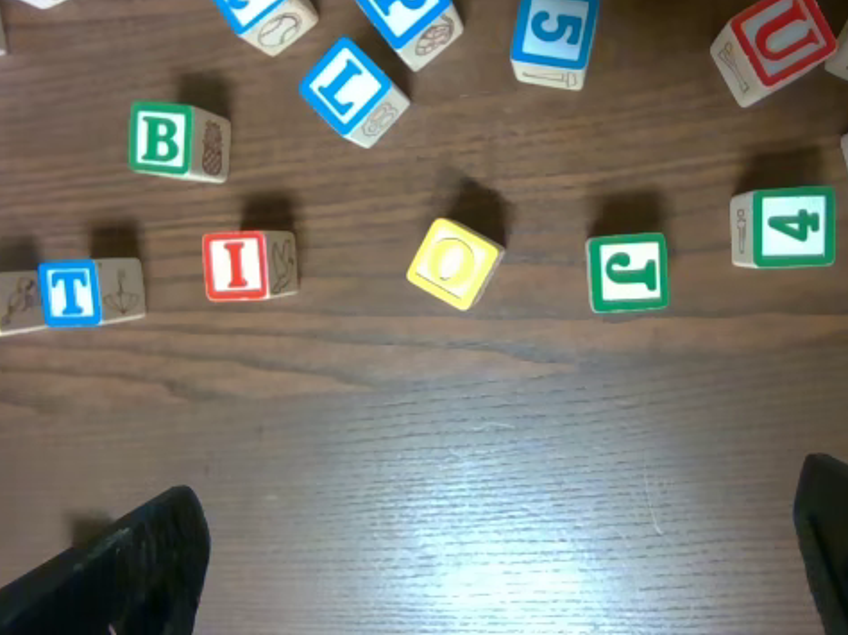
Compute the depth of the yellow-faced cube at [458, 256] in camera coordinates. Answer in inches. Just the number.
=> 9.4
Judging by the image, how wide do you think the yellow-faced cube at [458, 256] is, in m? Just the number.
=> 0.031
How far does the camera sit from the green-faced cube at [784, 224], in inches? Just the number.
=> 8.7
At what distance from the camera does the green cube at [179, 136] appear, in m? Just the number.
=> 0.250
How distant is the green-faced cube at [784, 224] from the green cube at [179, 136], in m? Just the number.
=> 0.252
